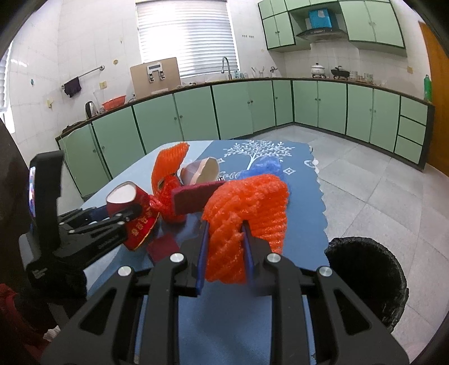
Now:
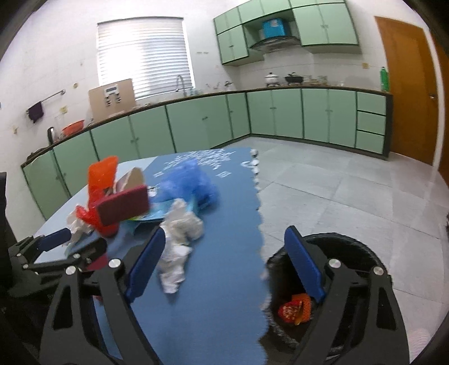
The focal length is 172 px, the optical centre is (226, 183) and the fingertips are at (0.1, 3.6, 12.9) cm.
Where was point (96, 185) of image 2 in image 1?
[165, 171]
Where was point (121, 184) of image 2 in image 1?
[190, 172]
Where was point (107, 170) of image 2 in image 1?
[177, 156]
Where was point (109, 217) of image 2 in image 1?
[185, 206]
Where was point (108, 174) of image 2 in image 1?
[177, 160]
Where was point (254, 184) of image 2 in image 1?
[318, 185]
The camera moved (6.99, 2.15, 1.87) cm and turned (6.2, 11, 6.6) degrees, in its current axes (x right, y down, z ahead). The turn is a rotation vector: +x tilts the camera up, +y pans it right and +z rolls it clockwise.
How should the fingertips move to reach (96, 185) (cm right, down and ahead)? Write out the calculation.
Match in image 1: (165, 171)
Lens distortion: too large to triangulate
Depth: about 24.9 cm
Right of the camera: about -23.6 cm
Down from the camera: about 0.3 cm
Offset = (right, down, depth) - fingertips = (-23.6, 0.3, 24.9) - (0.1, 3.6, 12.9) = (-23.7, -3.3, 12.0) cm
Between the fingers? no
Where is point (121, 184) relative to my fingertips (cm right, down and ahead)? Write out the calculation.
Match in image 1: (190, 172)
Lens distortion: too large to triangulate
Depth: about 27.1 cm
Right of the camera: about -19.1 cm
Down from the camera: about 0.2 cm
Offset = (right, down, depth) - fingertips = (-19.1, 0.2, 27.1) - (0.1, 3.6, 12.9) = (-19.2, -3.4, 14.2) cm
Between the fingers? no
